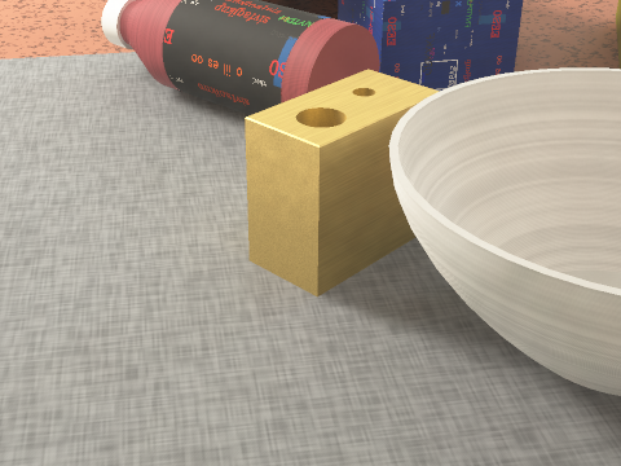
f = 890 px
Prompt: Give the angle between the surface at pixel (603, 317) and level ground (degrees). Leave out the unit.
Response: 75

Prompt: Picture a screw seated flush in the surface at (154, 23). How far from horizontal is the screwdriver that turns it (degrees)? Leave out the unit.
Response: 30

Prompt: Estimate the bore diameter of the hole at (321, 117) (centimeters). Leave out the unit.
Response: 1.7

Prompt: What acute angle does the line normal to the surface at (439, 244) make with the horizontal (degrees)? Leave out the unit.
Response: 17

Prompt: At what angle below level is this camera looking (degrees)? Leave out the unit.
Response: 30

